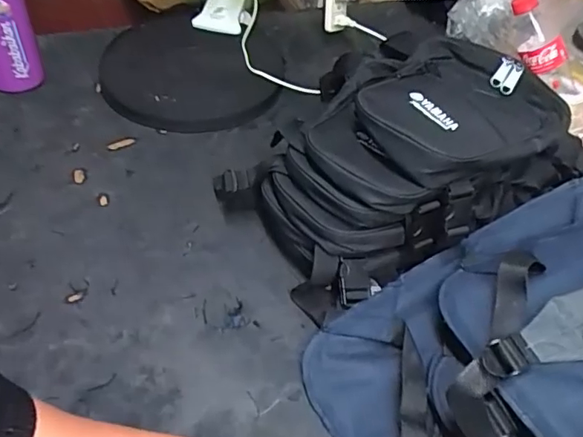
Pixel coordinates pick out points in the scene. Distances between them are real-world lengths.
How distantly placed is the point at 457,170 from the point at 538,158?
186 millimetres

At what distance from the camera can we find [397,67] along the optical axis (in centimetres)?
64.0

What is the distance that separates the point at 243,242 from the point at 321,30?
0.509m

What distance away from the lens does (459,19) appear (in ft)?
2.806

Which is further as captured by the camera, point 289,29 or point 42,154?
point 289,29

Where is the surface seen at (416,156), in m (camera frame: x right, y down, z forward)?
(0.117, -0.058, 0.492)

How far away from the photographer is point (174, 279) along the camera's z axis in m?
0.575

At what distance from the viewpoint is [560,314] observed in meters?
0.457

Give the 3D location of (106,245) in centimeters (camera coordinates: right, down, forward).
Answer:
(-21.0, 3.1, 60.1)

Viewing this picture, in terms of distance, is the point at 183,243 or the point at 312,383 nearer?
the point at 312,383

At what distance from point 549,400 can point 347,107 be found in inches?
14.16

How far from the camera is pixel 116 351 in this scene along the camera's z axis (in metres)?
0.510

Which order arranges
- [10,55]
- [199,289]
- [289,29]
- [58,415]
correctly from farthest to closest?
[289,29] → [10,55] → [199,289] → [58,415]

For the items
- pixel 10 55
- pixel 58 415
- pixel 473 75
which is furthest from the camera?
pixel 10 55

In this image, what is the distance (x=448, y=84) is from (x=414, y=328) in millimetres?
278

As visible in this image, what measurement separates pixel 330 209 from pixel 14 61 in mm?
522

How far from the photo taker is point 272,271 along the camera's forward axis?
0.593 meters

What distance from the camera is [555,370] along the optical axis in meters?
0.430

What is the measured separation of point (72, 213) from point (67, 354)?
0.625 feet

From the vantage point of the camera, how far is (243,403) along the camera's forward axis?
488mm

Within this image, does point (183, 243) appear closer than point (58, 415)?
No

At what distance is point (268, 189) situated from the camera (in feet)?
1.965

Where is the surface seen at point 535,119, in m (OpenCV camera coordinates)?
(0.280, -0.114, 0.603)
